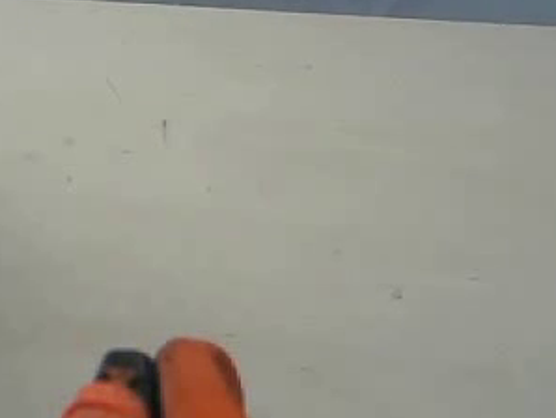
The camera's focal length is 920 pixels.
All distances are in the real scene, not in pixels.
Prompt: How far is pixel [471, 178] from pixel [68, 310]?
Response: 22.8 cm.

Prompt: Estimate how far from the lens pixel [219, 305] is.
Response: 40.7 cm.

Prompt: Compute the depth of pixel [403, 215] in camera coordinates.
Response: 47.3 cm.

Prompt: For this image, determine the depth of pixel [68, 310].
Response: 39.7 cm.

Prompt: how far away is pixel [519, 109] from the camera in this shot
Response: 57.0 cm.

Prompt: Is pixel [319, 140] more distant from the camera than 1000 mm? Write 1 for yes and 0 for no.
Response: 0

